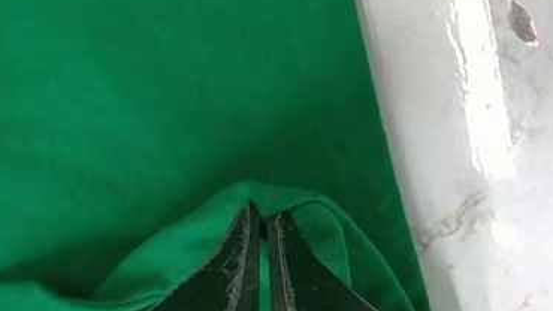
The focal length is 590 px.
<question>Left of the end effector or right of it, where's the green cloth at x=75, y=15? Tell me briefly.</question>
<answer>Measured against the claw, the green cloth at x=75, y=15 lies left.</answer>
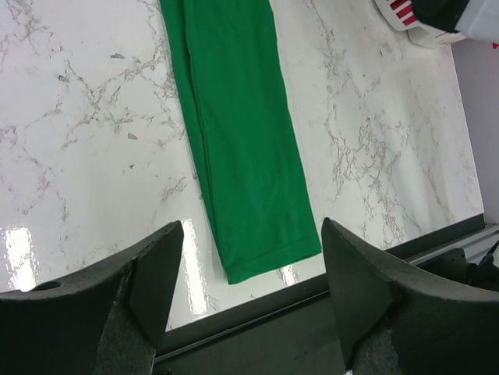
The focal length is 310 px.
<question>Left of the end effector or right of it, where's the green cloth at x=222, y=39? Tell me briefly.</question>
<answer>Measured against the claw, the green cloth at x=222, y=39 lies left.</answer>
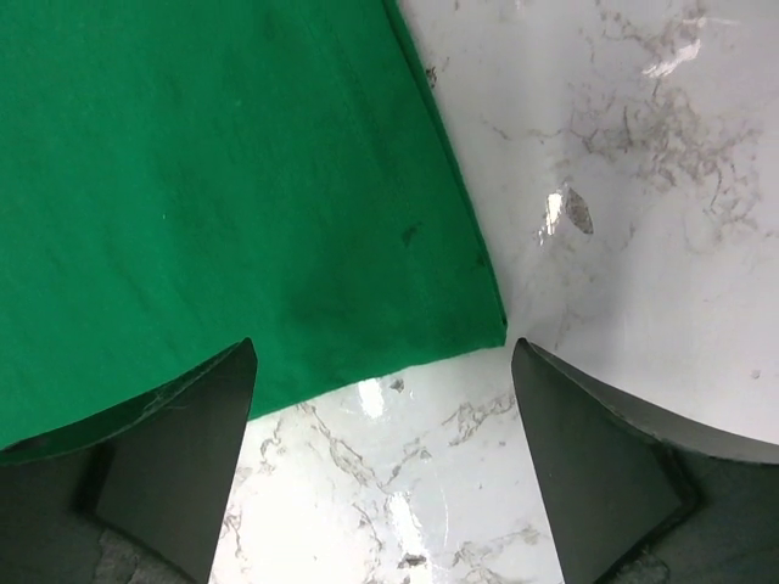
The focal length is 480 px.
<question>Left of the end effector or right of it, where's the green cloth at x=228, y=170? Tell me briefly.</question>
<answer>Measured against the claw, the green cloth at x=228, y=170 lies left.</answer>
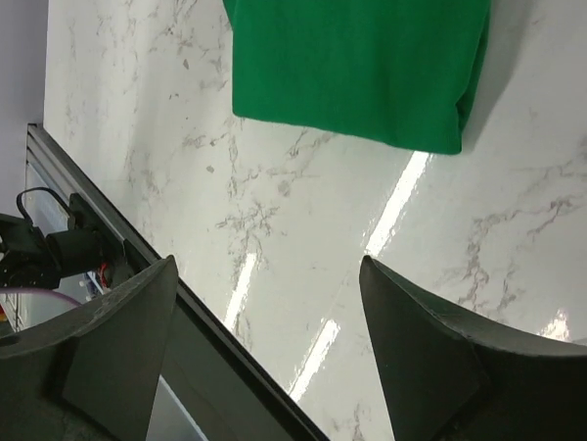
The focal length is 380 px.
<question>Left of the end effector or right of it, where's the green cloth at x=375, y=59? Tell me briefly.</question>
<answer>Measured against the claw, the green cloth at x=375, y=59 lies right.</answer>
